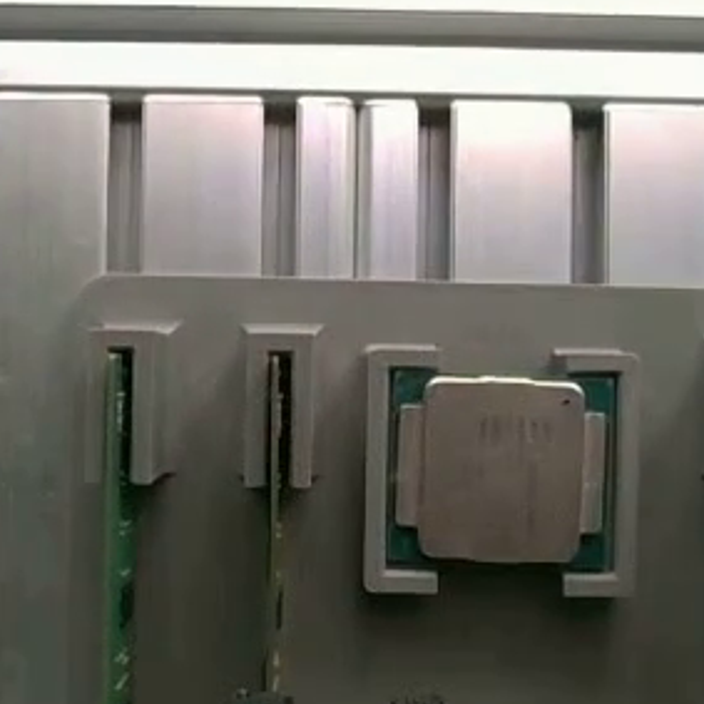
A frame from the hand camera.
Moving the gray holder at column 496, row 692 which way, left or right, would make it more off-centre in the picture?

Right.

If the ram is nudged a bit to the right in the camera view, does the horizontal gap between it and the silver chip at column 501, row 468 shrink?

Yes.

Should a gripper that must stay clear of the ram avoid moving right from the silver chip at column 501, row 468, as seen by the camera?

No.

